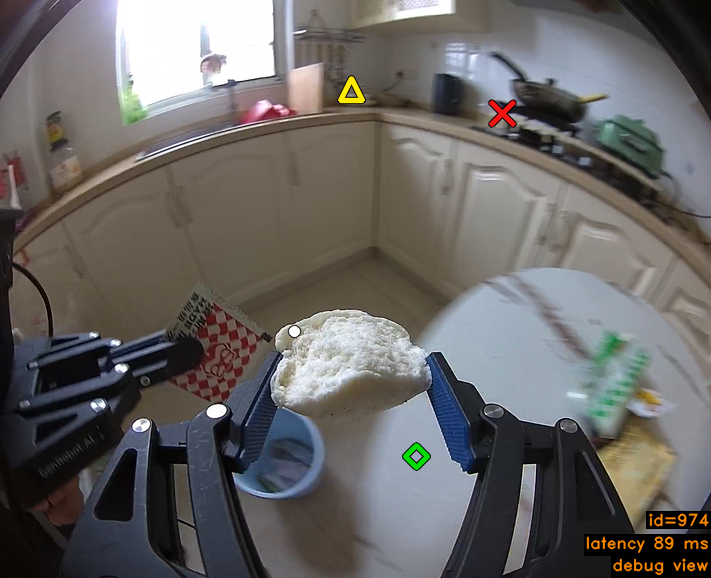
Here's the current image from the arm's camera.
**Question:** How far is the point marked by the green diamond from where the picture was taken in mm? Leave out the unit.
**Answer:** 144

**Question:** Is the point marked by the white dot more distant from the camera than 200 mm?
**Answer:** No

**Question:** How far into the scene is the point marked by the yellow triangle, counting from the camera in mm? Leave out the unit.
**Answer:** 1185

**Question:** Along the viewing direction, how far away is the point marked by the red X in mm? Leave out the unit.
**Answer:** 666

